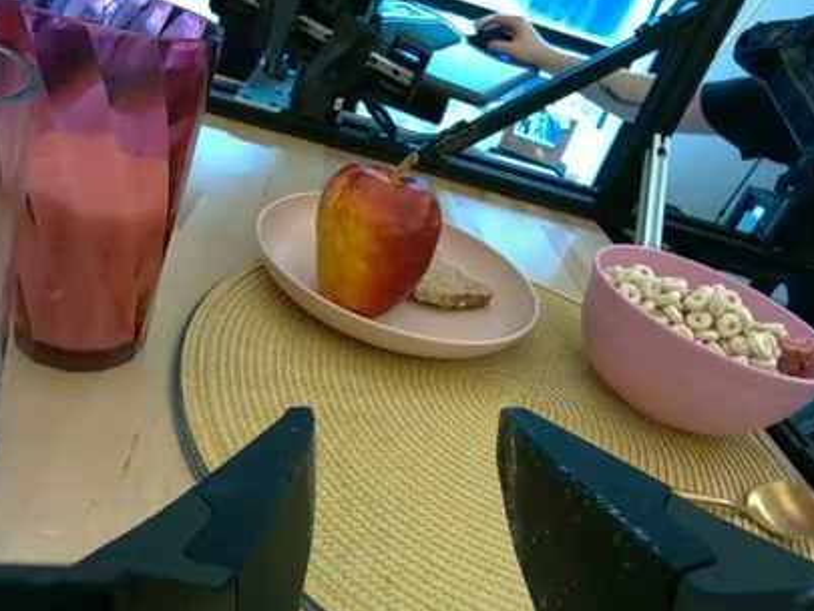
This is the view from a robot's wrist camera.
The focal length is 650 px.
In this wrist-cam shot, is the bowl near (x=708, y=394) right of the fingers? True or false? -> True
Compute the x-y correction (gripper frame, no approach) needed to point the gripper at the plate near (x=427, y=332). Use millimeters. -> In the gripper frame, pointing the fingers straight at the plate near (x=427, y=332) calls for a shift of 41 millimetres to the right and 94 millimetres down.
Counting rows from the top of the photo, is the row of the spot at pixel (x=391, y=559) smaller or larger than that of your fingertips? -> The row number is larger for the spot at pixel (x=391, y=559).
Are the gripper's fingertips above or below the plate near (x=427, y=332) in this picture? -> The gripper's fingertips appear below the plate near (x=427, y=332) in the picture.
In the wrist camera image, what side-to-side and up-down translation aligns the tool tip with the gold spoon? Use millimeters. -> Shift 247 millimetres to the right and 175 millimetres down.
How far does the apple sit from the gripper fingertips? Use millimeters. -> 271 millimetres away.
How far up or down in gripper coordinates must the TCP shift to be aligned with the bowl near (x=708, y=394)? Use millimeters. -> The up/down move of the end effector in its own frame that lines it up with the bowl near (x=708, y=394) is 118 millimetres down.
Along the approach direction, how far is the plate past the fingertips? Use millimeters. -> 292 millimetres ahead.
